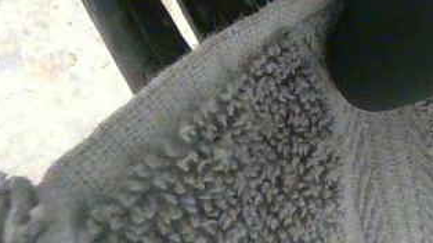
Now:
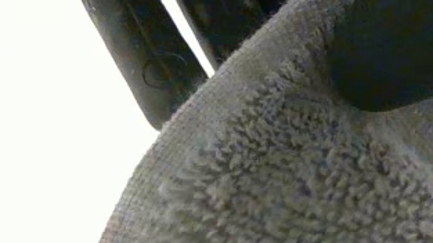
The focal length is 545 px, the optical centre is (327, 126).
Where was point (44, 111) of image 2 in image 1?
[18, 76]
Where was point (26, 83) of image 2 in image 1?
[5, 41]
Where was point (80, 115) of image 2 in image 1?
[58, 89]
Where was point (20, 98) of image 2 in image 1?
out of view
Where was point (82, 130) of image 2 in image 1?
[56, 106]
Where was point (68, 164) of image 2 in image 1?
[31, 143]
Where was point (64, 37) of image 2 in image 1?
out of view
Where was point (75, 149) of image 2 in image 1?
[43, 127]
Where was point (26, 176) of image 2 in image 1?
out of view
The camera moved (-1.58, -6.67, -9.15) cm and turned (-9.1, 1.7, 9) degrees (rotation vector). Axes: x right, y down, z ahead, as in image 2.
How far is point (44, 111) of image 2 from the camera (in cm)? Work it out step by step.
Match in image 1: (18, 76)
Lens distortion: small
Corrected for the turn = (18, 76) rotated by (9.1, -1.7, -9) degrees = (-22, 38)
Parallax in y = 38 - 111 = -73 px
Pixels from centre = 38 - 126 = -88 px
Depth = (focal length * move down - pixels from centre * move ahead) / parallax = (545 * (-6.67) - (-88) * (-9.15)) / (-73) = (-3635.15 - 805.2) / (-73) = -4440.35 / (-73) = 60.8 cm
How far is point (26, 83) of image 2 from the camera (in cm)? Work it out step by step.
Match in image 1: (5, 41)
Lens distortion: small
Corrected for the turn = (5, 41) rotated by (9.1, -1.7, -9) degrees = (-45, 4)
Parallax in y = 4 - 83 = -79 px
Pixels from centre = 4 - 126 = -122 px
Depth = (focal length * move down - pixels from centre * move ahead) / parallax = (545 * (-6.67) - (-122) * (-9.15)) / (-79) = (-3635.15 - 1116.3) / (-79) = -4751.45 / (-79) = 60.1 cm
